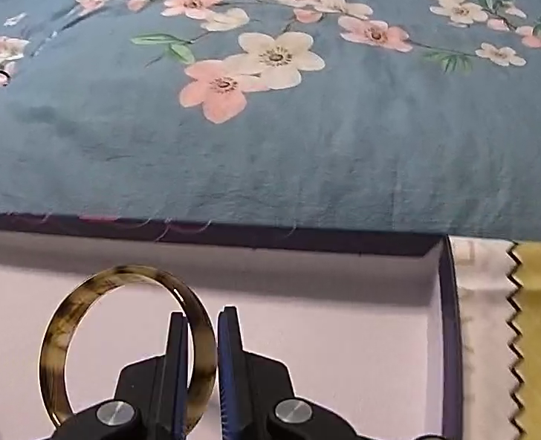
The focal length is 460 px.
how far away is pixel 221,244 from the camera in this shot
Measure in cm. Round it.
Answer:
18
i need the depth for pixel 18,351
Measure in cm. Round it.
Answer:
18
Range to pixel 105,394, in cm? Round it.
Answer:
16
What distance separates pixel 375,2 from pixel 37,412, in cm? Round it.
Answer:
60
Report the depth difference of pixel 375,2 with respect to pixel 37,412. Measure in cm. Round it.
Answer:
41
